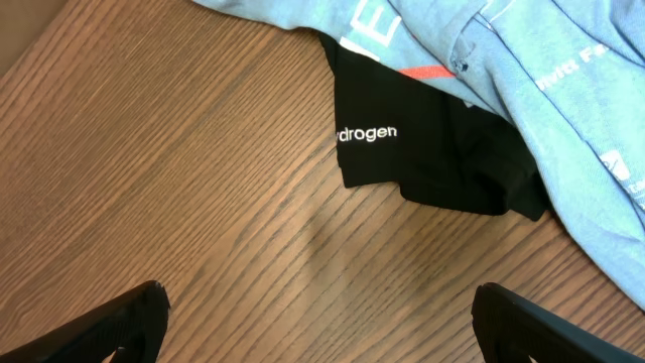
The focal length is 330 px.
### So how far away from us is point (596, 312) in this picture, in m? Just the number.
0.202

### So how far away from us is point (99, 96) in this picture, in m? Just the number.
0.275

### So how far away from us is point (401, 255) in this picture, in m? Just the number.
0.225

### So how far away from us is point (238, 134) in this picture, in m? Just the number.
0.251

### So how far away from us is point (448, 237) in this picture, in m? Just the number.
0.220

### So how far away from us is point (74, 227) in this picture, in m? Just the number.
0.273

